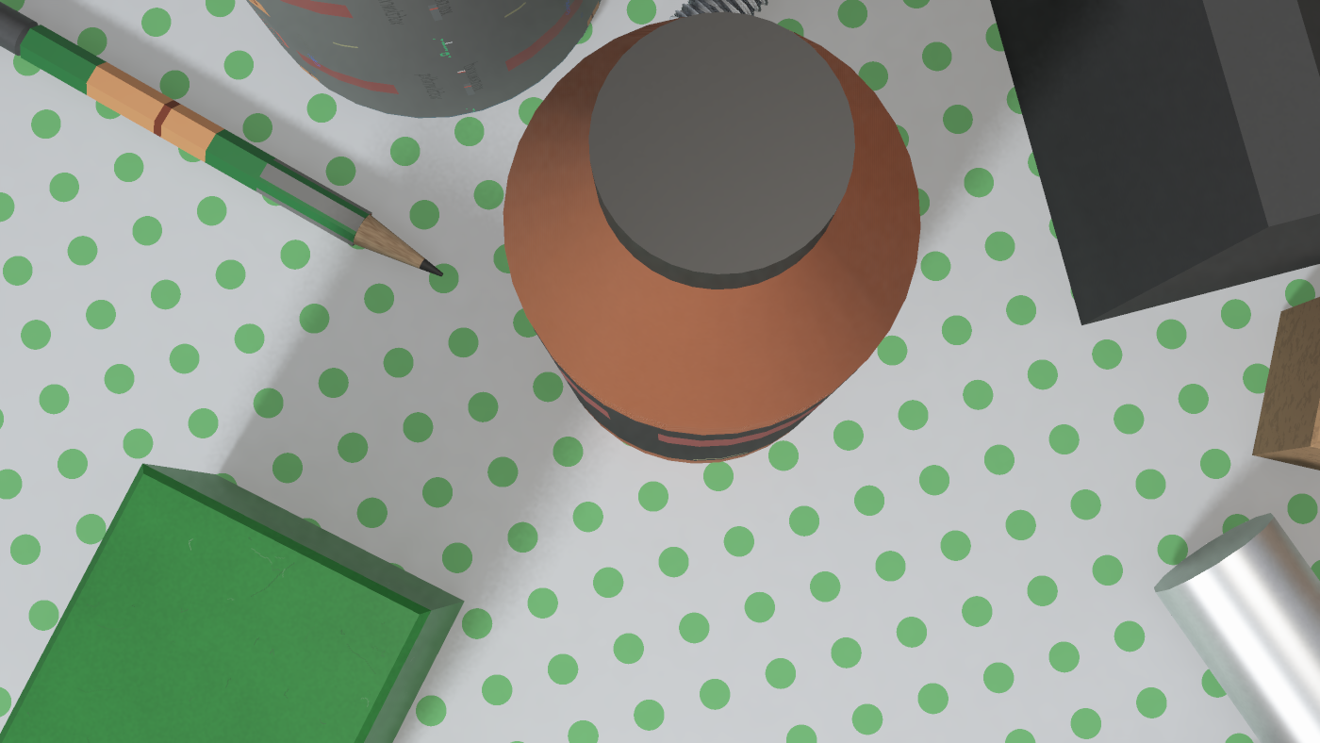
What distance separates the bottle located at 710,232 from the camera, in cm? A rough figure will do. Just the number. 21
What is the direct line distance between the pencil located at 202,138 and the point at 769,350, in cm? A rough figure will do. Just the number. 17
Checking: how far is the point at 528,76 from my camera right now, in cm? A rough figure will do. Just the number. 37
